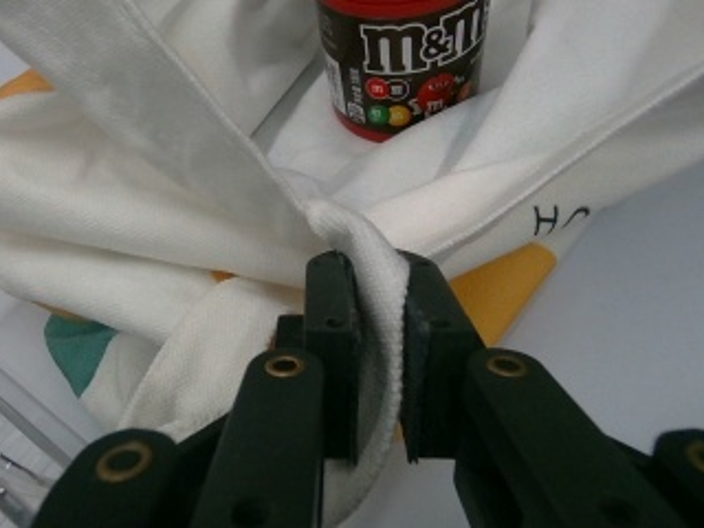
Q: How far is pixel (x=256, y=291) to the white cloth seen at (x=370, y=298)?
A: Around 38 millimeters.
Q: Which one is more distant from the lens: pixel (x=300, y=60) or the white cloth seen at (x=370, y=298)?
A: Pixel (x=300, y=60).
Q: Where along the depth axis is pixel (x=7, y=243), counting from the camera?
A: Around 128 millimeters.
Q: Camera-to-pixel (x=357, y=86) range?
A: Around 183 millimeters.
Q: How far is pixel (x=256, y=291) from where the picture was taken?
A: Around 116 millimeters.
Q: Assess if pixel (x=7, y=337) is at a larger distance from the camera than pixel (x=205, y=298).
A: Yep.
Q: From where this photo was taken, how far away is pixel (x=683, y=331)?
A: Around 152 millimeters.
